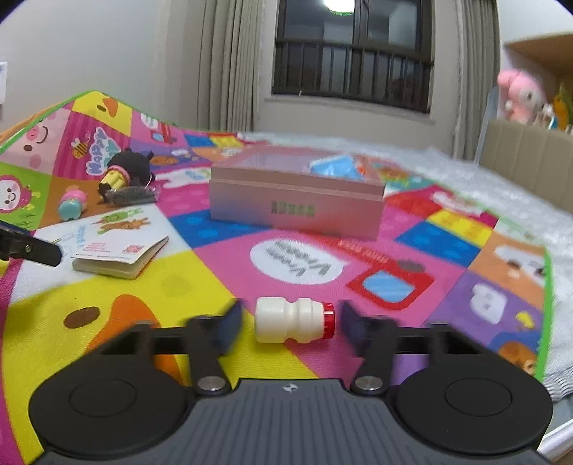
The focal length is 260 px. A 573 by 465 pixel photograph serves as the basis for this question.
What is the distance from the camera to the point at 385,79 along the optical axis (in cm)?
190.7

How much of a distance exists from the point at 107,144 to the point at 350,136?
1950 millimetres

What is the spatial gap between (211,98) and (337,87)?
1.079 metres

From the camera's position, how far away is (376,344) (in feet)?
0.242

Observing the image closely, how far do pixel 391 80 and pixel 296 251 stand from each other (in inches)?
92.24

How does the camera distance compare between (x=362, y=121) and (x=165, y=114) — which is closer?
(x=165, y=114)

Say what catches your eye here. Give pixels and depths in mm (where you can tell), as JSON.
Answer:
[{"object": "colourful play mat", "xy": [179, 283], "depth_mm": 197}, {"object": "beige headboard", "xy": [530, 157]}, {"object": "red cap", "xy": [329, 321], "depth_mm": 126}, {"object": "pink open box", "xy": [297, 200], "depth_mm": 289}]

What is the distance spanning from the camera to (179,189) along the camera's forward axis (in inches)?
16.34

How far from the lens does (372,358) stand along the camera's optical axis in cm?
6.7

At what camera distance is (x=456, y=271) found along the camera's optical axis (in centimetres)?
23.0

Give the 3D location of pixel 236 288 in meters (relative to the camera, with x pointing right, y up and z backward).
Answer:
(-0.040, -0.036, -0.198)

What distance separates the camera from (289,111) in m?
2.041

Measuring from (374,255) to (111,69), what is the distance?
1.447m

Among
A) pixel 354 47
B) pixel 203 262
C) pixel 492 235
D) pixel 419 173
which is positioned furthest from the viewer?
pixel 354 47

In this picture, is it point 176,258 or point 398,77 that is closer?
point 176,258

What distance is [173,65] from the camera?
4.421ft

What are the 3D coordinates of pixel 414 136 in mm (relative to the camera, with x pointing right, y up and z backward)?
(1077, 905, -2002)

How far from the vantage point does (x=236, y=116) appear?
1992 millimetres
